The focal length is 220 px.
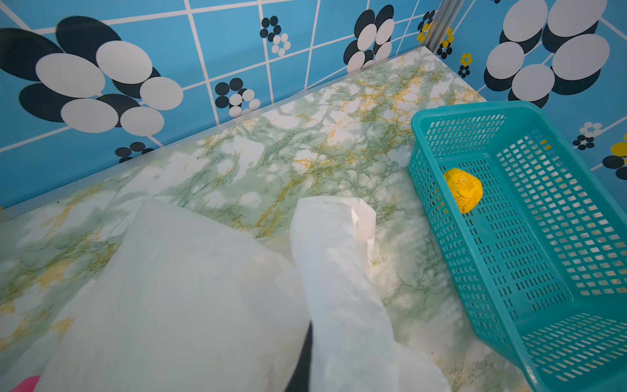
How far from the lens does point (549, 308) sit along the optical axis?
33.9 centimetres

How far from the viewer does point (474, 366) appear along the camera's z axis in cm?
29.7

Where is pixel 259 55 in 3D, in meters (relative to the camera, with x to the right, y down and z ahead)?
(-0.119, -0.207, 0.385)

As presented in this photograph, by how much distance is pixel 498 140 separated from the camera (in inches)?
17.26

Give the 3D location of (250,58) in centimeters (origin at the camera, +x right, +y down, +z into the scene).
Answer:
(-13.2, -19.9, 38.1)

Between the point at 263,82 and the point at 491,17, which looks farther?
the point at 491,17

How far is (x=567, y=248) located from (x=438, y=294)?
23.6cm

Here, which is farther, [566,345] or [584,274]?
[584,274]

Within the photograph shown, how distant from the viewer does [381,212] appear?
37.8 cm

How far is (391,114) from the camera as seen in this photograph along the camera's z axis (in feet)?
1.569

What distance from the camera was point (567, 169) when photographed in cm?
35.9

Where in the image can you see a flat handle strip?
[335,258]

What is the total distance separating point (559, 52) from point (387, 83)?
0.347 metres

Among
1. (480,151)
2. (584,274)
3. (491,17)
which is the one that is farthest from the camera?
(491,17)

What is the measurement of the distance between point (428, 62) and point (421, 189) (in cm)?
37.4

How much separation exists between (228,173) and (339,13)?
0.343 m

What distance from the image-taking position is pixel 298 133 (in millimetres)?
426

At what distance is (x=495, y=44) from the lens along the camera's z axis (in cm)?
53.1
